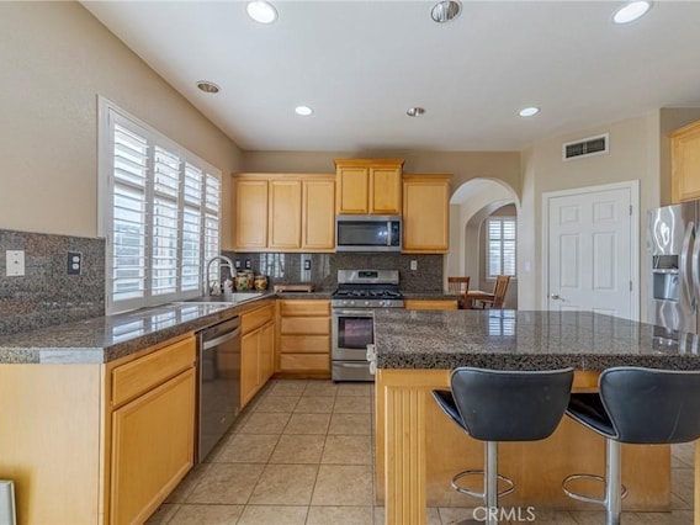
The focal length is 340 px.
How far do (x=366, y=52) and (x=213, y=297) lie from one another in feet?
8.17

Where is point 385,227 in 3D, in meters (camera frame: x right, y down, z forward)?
(0.41, -0.40, 3.88)

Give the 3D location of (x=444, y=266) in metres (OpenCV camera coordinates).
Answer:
(1.17, 0.05, 4.19)

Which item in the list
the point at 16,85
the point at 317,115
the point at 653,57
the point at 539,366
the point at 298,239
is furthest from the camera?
the point at 298,239

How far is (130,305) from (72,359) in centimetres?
107

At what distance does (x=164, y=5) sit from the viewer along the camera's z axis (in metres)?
1.88

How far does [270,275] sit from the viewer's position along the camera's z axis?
431 cm

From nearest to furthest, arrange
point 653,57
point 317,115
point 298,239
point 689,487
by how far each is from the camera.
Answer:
point 689,487 → point 653,57 → point 317,115 → point 298,239

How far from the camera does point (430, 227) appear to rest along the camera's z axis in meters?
3.96

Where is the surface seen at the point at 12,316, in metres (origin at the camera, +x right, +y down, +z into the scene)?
(-1.43, 0.23, 1.53)

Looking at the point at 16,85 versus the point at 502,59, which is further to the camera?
the point at 502,59

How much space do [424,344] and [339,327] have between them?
7.80ft

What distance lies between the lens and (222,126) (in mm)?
3584

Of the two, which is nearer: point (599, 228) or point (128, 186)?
point (128, 186)

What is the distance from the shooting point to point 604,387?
1108 millimetres

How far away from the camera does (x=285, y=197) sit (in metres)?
4.05

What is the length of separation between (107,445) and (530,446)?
1869 mm

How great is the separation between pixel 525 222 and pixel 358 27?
121 inches

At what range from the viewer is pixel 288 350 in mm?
3742

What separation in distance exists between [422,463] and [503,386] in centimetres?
43

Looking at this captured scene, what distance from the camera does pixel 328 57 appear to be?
90.7 inches

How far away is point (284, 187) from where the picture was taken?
4046 millimetres
